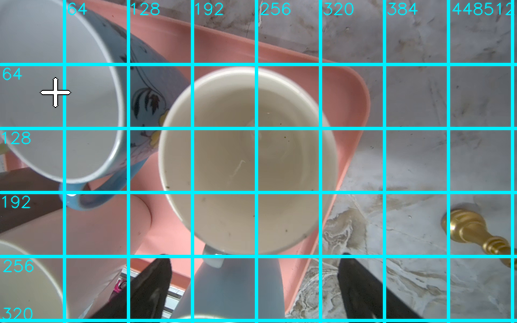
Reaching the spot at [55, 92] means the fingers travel 12.5 cm left, 7.2 cm up and 6.1 cm forward.
